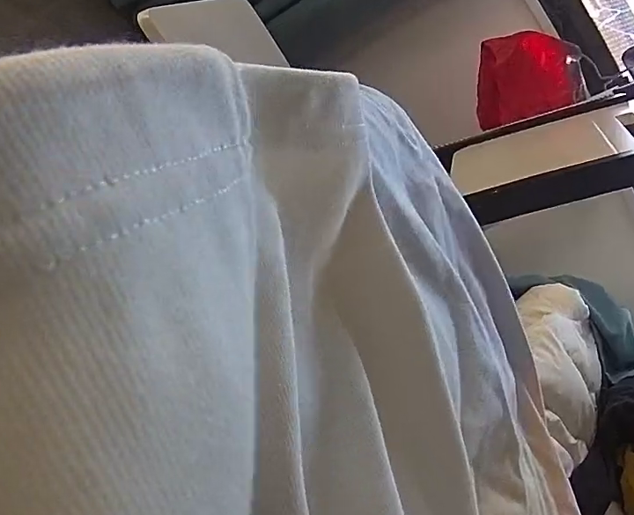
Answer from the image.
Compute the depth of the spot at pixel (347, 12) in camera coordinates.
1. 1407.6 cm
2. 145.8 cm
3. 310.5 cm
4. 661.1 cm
2.
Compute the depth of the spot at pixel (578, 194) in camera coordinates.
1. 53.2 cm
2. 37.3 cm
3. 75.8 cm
3.
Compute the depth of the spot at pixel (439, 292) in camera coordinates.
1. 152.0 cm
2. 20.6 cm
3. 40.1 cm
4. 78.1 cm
3.
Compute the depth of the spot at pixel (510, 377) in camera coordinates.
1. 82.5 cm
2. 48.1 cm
2.
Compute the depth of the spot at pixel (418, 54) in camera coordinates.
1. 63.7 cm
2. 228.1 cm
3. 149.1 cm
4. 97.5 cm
3.
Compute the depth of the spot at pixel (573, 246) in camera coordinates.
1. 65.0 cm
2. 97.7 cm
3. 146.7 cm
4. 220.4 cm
3.
